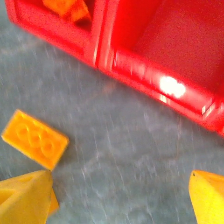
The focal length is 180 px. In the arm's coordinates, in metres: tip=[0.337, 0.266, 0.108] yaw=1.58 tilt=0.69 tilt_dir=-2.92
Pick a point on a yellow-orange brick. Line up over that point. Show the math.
Yellow-orange brick: pixel (35, 139)
Spot straight below the gripper: (136, 165)
Gap right in the picture ≈ -0.098 m
Gap up in the picture ≈ 0.025 m
Picture right, in the arm's axes = (cos(yaw), sin(yaw)) = (cos(1.58), sin(1.58)) = (-0.009, 1.000)
Picture up, in the arm's axes = (-sin(yaw), cos(yaw)) = (-1.000, -0.009)
Move = gap right * picture right + gap up * picture up = -0.098 * (-0.009, 1.000) + 0.025 * (-1.000, -0.009) = (-0.024, -0.098) m
Goal = tip + move = (0.337, 0.266) + (-0.024, -0.098) = (0.313, 0.168) m
Distance to move = sqrt((-0.024)^2 + (-0.098)^2) = 0.101 m
Lined up already (within 0.02 m)? 0.101 >= 0.02, so no
